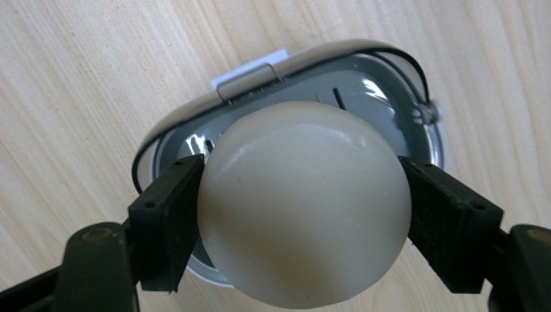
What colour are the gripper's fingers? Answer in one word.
Black

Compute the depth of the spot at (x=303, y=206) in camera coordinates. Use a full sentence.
The spot at (x=303, y=206) appears at a camera distance of 3.0 in.

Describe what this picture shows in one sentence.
A black two-fingered gripper holds a smooth, rounded, pale object above a grey container with a handle on a light wood-grain surface.

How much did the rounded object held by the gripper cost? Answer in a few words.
Can't tell from the photo

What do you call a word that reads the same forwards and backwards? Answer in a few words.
A palindrome

